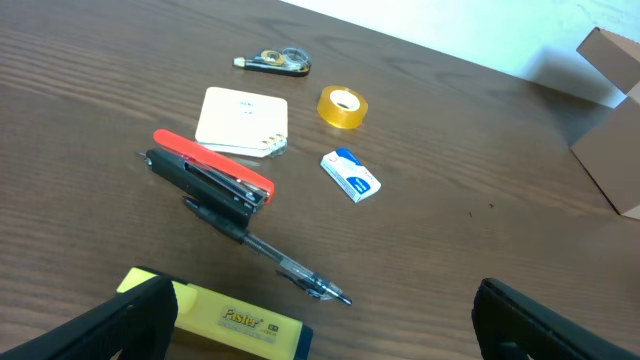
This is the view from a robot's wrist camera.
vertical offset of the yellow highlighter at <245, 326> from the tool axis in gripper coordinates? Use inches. 3.5in down
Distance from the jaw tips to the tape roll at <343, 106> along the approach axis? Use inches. roughly 11.5in
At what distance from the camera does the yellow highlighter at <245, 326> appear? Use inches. roughly 7.5in
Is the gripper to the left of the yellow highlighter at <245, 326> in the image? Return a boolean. false
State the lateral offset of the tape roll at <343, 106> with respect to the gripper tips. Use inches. 0.9in right
